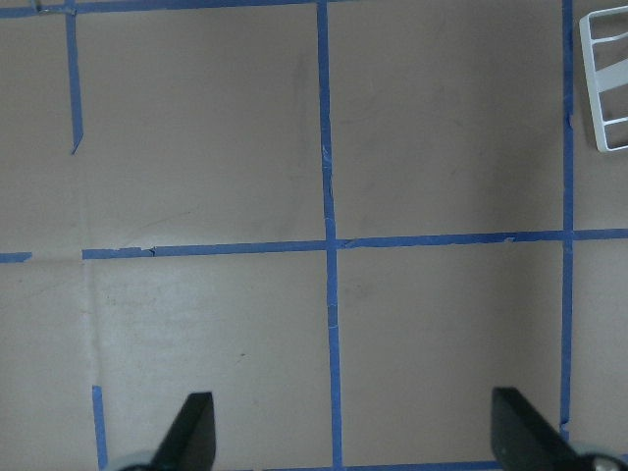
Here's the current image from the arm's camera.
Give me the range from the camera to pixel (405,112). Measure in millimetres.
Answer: 445 millimeters
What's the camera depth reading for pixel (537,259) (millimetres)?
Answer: 457 millimeters
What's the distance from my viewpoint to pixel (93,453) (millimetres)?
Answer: 476 millimeters
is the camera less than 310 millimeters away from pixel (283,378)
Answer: no
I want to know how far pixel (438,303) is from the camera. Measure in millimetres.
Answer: 462 millimeters
